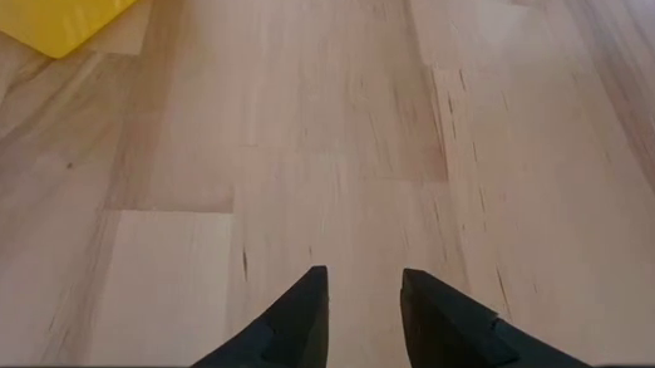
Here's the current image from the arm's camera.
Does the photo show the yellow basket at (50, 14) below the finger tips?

no

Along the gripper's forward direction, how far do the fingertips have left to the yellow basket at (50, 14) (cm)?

7.5 centimetres

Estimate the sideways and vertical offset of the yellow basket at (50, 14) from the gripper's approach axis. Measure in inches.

left: 4.6 inches, up: 2.8 inches

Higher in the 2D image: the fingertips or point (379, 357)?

the fingertips

